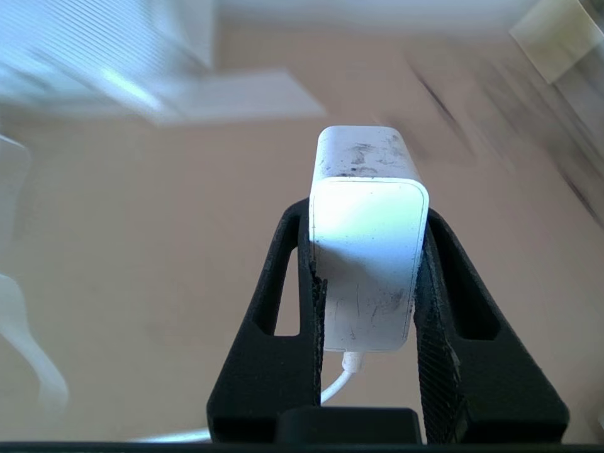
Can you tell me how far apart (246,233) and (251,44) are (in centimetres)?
22.2

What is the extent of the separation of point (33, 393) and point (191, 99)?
0.891ft

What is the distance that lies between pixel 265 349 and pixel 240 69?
15.95 inches

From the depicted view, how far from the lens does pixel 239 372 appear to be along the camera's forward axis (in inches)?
2.95

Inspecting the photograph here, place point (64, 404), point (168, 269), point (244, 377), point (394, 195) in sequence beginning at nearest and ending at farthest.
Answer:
point (244, 377)
point (394, 195)
point (64, 404)
point (168, 269)

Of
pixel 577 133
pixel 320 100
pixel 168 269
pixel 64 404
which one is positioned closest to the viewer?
pixel 64 404

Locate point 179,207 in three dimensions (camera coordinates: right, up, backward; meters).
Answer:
(-0.104, 0.016, -0.360)

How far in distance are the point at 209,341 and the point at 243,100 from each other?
237 millimetres

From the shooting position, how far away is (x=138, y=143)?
0.373 m

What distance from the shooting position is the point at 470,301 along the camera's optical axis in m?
0.090

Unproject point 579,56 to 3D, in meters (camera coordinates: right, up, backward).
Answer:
(0.425, 0.261, -0.605)

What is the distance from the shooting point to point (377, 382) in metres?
0.345

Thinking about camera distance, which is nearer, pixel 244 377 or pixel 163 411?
pixel 244 377

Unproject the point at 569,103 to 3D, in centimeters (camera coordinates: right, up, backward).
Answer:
(41.3, 19.0, -61.2)

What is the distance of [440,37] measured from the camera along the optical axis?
0.568m

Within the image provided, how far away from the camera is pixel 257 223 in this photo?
37.3 centimetres

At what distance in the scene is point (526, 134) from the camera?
1.787ft

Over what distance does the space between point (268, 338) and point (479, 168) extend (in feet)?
1.542

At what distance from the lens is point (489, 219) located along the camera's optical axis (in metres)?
0.455

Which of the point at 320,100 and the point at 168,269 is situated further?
the point at 320,100

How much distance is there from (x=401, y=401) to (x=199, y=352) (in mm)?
173

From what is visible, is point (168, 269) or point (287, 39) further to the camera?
point (287, 39)

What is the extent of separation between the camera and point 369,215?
0.104 meters
